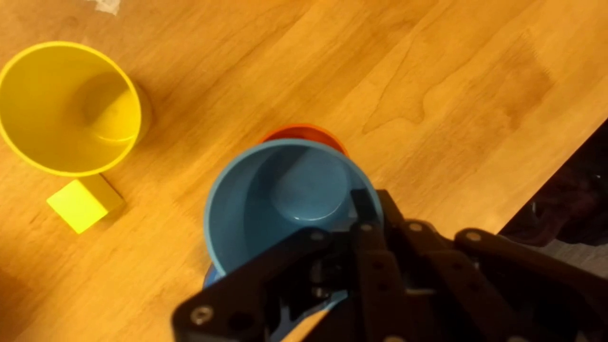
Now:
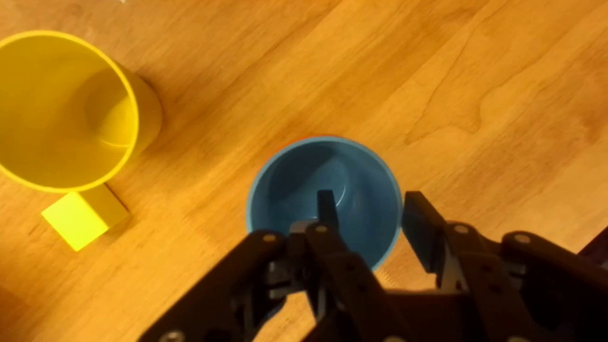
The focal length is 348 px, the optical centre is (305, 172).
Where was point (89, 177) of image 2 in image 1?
[94, 165]
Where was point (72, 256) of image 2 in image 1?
[71, 241]
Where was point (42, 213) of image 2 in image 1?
[47, 200]
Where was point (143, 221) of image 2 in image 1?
[136, 207]
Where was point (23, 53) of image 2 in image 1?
[39, 60]
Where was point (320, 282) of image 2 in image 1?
on the gripper
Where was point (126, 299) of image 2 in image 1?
[122, 279]
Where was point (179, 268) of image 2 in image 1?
[170, 248]
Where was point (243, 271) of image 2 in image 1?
on the gripper
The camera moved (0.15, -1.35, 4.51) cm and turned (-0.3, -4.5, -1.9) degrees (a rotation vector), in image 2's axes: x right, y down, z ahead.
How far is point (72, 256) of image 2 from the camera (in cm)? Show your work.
Match in image 1: (71, 241)
Lens distortion: small
Corrected for the turn = (71, 241) rotated by (0.3, 4.5, 1.9) degrees = (107, 229)
Parallax in x = 107 - 72 = 35 px
Pixels from centre = 107 - 305 = -198 px
Depth = (focal length · move right - pixels from centre · move ahead) / parallax = (348 · 0.15 - (-198) · 4.51) / 35 = (52.2 - (-892.98)) / 35 = 945.18 / 35 = 27.0 cm
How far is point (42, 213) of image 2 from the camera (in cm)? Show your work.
Match in image 1: (47, 200)
Lens distortion: small
Corrected for the turn = (47, 200) rotated by (0.3, 4.5, 1.9) degrees = (86, 189)
Parallax in x = 86 - 42 = 44 px
Pixels from centre = 86 - 305 = -219 px
Depth = (focal length · move right - pixels from centre · move ahead) / parallax = (348 · 0.15 - (-219) · 4.51) / 44 = (52.2 - (-987.69)) / 44 = 1039.89 / 44 = 23.6 cm
